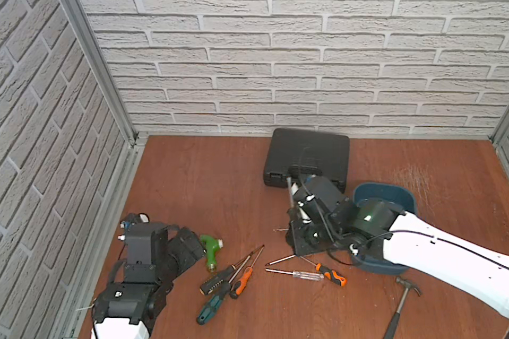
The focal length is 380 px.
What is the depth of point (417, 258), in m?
0.521
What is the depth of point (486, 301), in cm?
48.5
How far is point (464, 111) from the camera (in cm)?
119.3
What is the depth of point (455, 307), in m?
0.896
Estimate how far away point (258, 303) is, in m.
0.891
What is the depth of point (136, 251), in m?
0.589
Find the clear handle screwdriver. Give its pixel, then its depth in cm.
(316, 277), 92.3 cm
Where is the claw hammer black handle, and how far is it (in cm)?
(388, 337), 84.4 cm
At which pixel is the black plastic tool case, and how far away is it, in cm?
(287, 148), 116.4 cm
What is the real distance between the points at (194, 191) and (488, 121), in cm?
94.2
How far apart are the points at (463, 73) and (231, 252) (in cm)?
81.0
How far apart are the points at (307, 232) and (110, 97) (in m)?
0.773
